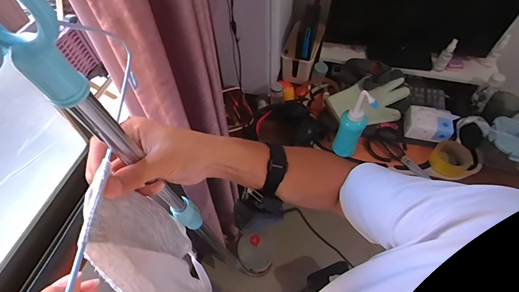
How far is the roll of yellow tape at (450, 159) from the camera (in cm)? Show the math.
Opposite edges: (428, 160), (473, 160)
Physical size ≈ 13.5 cm
Apparent size = 473 - 428 = 45 px
Focal length ≈ 300 px
Distance from the camera = focal length · physical size / apparent size = 300 · 13.5 / 45 = 90.0 cm
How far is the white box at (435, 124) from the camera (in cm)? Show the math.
Opposite edges: (403, 121), (454, 129)
Physical size ≈ 15.9 cm
Apparent size = √((454 - 403)² + (129 - 121)²) = 52 px
Distance from the camera = focal length · physical size / apparent size = 300 · 15.9 / 52 = 91.7 cm
